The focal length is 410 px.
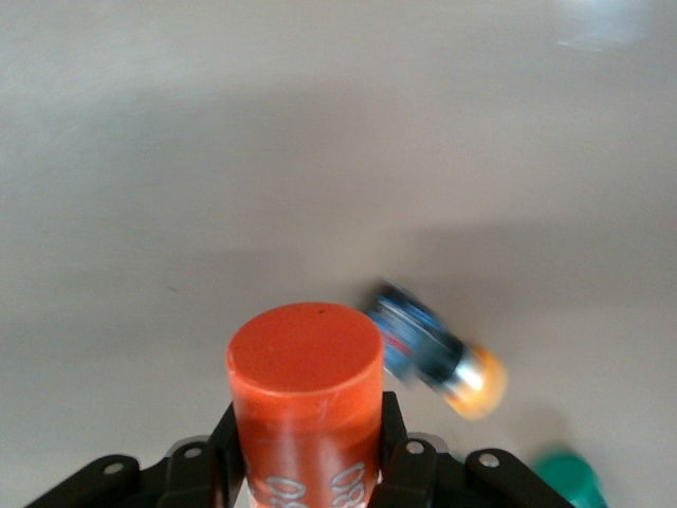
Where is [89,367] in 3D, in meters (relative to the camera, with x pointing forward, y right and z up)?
(0.264, -0.164, -0.071)

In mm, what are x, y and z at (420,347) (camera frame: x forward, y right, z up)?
(207, 40, -45)

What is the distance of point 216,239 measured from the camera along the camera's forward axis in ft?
0.714

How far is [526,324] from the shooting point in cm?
22.6

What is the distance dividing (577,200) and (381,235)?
95mm

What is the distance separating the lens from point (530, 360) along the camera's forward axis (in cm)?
23.7

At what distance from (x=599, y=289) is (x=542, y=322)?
33mm

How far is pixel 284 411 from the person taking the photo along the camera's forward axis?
0.347 feet

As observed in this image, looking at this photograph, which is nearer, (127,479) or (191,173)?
(127,479)

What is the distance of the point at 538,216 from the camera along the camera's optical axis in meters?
0.199

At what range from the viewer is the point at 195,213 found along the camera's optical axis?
212 mm

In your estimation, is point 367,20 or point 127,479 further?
point 367,20

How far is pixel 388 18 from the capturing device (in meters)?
0.168

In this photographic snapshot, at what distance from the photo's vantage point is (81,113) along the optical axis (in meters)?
0.194

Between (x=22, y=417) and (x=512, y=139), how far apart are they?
1.189ft

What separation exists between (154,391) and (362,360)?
210mm

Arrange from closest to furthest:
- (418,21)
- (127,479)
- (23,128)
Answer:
(127,479) < (418,21) < (23,128)
